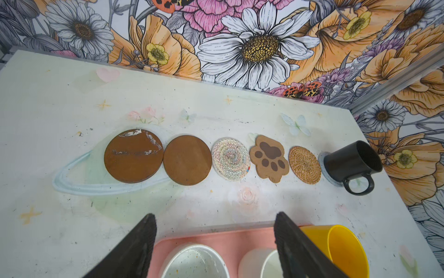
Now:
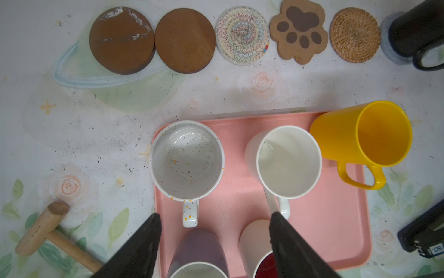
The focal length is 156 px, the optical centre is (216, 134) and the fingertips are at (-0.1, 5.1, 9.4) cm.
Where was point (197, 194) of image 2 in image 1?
out of view
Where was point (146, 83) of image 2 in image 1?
[147, 193]
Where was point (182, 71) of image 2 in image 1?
[183, 184]
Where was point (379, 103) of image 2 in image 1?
[338, 226]
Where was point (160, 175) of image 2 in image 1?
out of view
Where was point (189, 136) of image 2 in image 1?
[185, 253]
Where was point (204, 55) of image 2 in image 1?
[202, 171]
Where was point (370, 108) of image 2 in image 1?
[333, 230]
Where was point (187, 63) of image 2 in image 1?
[189, 177]
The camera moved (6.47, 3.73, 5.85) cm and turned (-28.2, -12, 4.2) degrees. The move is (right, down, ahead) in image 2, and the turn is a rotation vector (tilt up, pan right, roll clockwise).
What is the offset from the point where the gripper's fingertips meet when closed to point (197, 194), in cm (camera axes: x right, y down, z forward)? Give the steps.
Match in image 1: out of view, so can't triangulate
Estimated depth ≈ 19.3 cm
Right of the camera ≈ -2.4 cm
Down from the camera ≈ 6.9 cm
From the fingertips = (right, down, depth) - fingertips = (-2.4, 6.9, 19.3) - (-0.1, 5.1, 9.4) = (-2.3, 1.8, 9.9) cm
Would the fingertips close on that exact spot? no
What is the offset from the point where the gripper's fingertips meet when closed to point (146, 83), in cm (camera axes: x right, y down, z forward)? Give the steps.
Match in image 1: (147, 193)
Lens distortion: small
Corrected for the turn = (147, 193) rotated by (28.2, 12, -4.2) degrees = (188, 115)
Shift in x = 188 - 146 = 42 px
Pixels from centre = 188 - 216 = -28 px
Depth = (focal length × move right - pixels from centre × move ahead) / shift = (156 × 6.47 - (-28) × 5.85) / 42 = (1009.32 - (-163.8)) / 42 = 1173.12 / 42 = 27.9 cm
Right of the camera ≈ -12.6 cm
Down from the camera ≈ -8.3 cm
From the fingertips = (right, down, depth) - fingertips = (-12.6, -8.3, 27.9) - (-0.1, 5.1, 9.4) = (-12.5, -13.4, 18.5) cm
Would the fingertips close on that exact spot? no
